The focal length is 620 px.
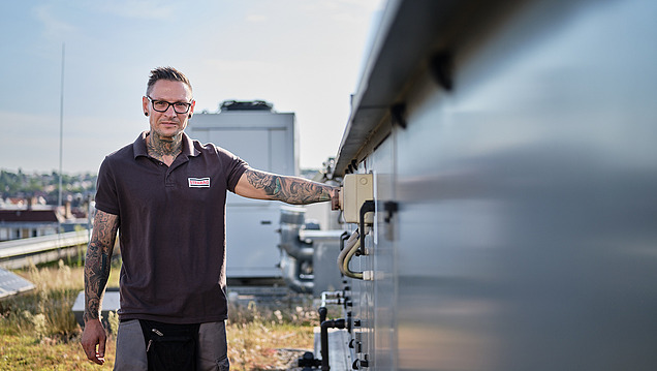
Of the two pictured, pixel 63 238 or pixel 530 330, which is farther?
pixel 63 238

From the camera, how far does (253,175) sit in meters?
3.41

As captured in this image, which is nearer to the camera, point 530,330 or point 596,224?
point 596,224

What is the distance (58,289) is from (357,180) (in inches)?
288

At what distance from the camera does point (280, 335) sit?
294 inches

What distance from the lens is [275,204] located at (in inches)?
396

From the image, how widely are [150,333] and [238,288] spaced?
7.23 metres

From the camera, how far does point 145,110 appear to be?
3426mm

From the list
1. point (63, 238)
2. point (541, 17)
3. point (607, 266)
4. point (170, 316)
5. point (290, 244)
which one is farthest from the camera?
point (63, 238)

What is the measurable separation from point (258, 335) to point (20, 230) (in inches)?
887

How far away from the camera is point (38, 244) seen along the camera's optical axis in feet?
41.8

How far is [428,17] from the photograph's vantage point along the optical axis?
3.29ft

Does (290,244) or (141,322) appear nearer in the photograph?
(141,322)

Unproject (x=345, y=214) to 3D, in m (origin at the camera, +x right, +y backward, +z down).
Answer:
(0.07, -2.67, 0.12)

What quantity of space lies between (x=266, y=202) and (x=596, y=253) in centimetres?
962

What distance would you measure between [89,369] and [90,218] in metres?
7.91

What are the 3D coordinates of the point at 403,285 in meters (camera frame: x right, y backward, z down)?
(0.20, -1.67, 0.27)

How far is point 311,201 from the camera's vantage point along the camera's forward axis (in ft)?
11.0

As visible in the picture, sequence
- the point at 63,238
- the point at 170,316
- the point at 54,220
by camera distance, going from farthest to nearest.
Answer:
1. the point at 54,220
2. the point at 63,238
3. the point at 170,316

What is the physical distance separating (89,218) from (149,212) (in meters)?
10.6

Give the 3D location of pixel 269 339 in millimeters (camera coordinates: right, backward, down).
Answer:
(-683, -7141, 1770)

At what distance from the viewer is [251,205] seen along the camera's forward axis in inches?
400

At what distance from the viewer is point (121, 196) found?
324 centimetres
